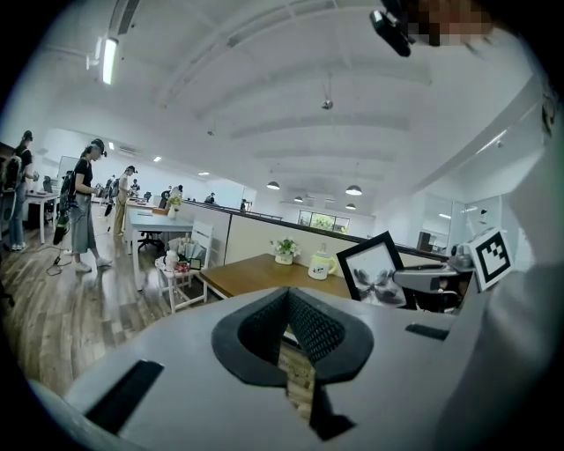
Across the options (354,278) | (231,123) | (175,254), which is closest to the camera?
(354,278)

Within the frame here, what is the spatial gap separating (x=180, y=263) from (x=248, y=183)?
4.762 m

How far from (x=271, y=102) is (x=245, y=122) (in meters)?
1.118

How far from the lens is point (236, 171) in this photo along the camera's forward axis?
4.844m

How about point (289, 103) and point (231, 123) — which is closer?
point (289, 103)

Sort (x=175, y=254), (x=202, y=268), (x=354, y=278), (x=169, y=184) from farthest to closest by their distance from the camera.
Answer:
(x=169, y=184), (x=202, y=268), (x=175, y=254), (x=354, y=278)

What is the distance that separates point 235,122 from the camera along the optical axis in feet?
10.436

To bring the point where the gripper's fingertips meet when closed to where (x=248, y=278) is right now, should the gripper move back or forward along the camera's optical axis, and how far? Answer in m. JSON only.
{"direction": "forward", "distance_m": 0.501}

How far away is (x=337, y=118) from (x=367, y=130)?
808 mm

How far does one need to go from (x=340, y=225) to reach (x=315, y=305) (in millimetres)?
5945

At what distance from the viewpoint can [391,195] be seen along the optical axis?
11.035 feet

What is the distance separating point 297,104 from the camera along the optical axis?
2384mm

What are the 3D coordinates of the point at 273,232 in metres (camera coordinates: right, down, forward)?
(-0.092, 0.080, 1.077)

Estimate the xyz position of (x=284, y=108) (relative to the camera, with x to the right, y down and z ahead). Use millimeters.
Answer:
(-18, -2701, 2579)

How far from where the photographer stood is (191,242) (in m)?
1.219

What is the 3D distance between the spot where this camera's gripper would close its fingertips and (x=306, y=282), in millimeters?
648

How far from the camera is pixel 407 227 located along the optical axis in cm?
247.2

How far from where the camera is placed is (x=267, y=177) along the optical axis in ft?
19.081

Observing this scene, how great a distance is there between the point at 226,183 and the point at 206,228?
15.583 feet

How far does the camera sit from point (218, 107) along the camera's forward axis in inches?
100.20

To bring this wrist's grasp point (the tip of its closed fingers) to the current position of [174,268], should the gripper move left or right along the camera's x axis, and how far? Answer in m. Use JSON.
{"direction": "left", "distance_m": 0.959}

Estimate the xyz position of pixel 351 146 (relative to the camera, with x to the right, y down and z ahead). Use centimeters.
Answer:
(188.0, -215.4, 324.1)

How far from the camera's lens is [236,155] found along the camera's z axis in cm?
460.4

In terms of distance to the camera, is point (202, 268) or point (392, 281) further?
point (202, 268)

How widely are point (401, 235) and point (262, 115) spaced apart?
470.6 centimetres

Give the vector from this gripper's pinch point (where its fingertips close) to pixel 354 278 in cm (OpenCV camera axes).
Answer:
(13.2, 6.0, 12.6)

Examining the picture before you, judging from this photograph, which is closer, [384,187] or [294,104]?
[294,104]
